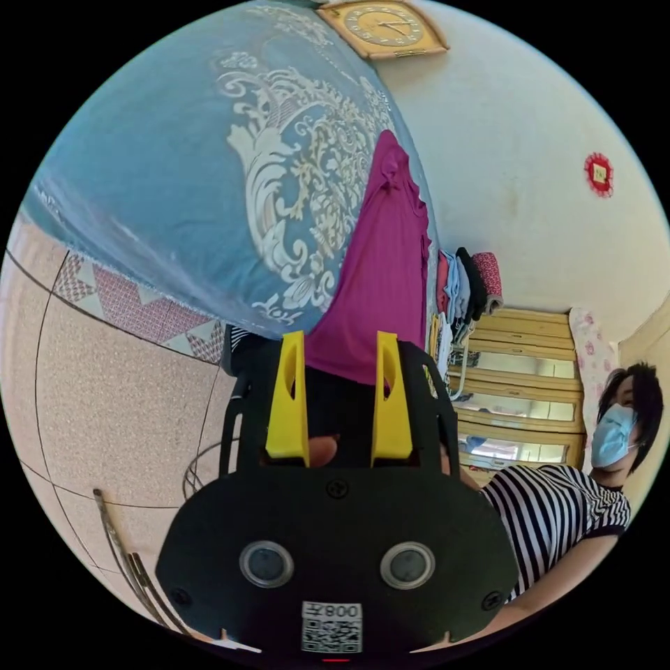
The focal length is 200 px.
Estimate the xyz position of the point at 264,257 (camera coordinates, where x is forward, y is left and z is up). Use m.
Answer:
(0.175, 0.073, 0.083)

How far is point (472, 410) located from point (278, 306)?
233.0 centimetres

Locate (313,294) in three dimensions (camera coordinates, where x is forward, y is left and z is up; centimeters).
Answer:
(23.7, 3.2, 5.8)

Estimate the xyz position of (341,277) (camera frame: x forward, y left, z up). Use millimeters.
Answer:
(276, -4, 93)

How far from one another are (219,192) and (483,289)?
1.522 metres

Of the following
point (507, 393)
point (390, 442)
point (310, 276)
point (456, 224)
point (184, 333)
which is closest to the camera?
point (390, 442)

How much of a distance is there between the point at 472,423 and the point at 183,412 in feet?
8.028

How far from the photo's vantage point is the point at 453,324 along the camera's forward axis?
155.0 cm

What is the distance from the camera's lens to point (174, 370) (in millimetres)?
567

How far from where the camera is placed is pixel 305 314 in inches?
9.94

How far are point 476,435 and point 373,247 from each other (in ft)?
7.500

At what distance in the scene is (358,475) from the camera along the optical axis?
0.050 metres

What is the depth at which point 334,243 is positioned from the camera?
10.17 inches

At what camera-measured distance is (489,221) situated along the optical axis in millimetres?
1011

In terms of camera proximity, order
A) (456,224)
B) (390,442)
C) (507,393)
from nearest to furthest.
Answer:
(390,442), (456,224), (507,393)

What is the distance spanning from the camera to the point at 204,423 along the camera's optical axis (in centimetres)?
68.1

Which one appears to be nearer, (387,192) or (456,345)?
(387,192)

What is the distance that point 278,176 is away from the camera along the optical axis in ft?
0.512

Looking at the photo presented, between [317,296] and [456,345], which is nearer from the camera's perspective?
[317,296]

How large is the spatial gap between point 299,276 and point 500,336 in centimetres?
242.5

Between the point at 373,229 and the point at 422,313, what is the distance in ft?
1.797

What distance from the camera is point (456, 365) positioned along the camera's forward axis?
1.989 metres

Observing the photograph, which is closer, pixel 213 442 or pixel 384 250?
pixel 384 250
